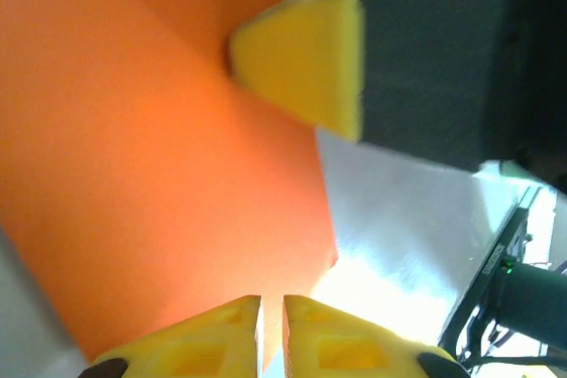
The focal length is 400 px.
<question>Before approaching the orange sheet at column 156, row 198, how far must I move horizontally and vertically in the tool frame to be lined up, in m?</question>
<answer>Left by 0.030m, up by 0.020m</answer>
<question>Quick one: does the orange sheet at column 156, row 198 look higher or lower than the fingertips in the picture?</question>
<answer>Higher</answer>
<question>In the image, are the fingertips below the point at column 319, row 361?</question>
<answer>No</answer>
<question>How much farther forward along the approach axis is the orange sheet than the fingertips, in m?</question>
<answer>0.020m</answer>
